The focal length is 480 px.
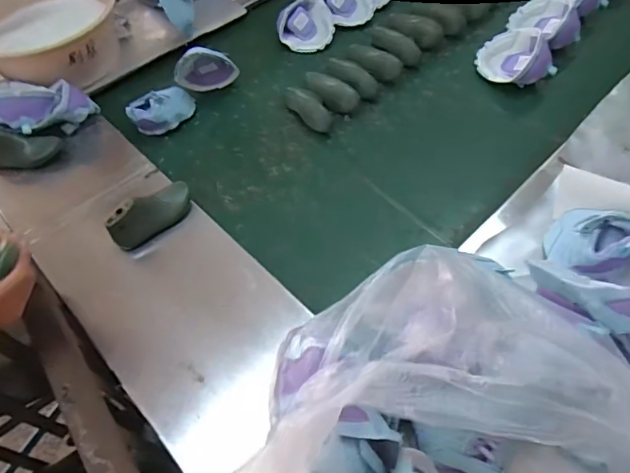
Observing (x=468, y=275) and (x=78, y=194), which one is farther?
(x=78, y=194)

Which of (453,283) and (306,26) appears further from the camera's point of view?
(306,26)

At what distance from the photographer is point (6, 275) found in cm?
53.8

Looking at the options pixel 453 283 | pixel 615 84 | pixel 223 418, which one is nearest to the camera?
pixel 453 283

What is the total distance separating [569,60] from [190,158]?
80.4cm

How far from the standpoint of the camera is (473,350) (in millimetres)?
387

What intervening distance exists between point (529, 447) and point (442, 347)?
266mm

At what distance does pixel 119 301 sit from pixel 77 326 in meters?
0.10

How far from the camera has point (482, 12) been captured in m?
1.05

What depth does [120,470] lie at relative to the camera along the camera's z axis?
0.52 m

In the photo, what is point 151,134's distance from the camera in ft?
3.10

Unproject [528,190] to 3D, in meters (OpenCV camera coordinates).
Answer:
(0.349, -0.074, 0.772)

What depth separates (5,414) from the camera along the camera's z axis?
85.5 centimetres

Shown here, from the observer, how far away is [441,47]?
3.434 ft

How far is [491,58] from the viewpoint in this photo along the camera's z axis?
100.1 cm

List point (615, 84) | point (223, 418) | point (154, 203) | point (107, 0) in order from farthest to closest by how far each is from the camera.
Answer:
point (107, 0) > point (615, 84) > point (154, 203) > point (223, 418)

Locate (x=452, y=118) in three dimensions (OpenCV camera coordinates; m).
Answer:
(0.260, -0.222, 0.896)

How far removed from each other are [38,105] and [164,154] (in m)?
0.24

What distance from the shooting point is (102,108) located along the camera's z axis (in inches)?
38.24

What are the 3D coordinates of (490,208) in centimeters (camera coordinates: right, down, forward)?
(28.6, -4.6, 77.5)

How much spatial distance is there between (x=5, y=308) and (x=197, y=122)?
1.781 feet

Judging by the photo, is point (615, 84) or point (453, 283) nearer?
point (453, 283)

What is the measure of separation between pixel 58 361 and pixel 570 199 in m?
0.75
